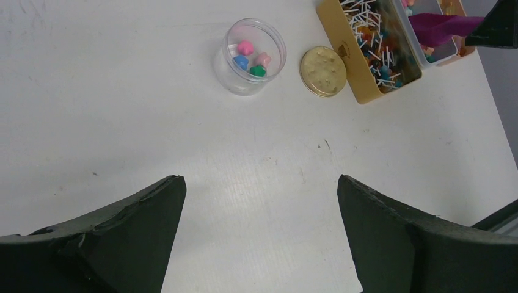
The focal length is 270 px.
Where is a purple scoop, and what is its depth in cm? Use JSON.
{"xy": [436, 27], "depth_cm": 44.2}
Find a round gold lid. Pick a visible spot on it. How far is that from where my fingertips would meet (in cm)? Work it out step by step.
Where the fingertips would meet: at (259, 182), depth ≈ 14.9 cm
Round gold lid: at (322, 67), depth ≈ 42.5 cm
Forward = object depth - fingertip depth = 42.5 - 14.9 = 27.6 cm
Right of the fingertips ≈ 9.8 cm
Down from the fingertips ≈ -15.1 cm
Distance = sqrt(forward^2 + right^2 + down^2) = sqrt(27.6^2 + 9.8^2 + (-15.1)^2) = 33.0 cm
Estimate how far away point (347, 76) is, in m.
0.45
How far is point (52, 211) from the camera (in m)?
0.28
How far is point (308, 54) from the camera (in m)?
0.42
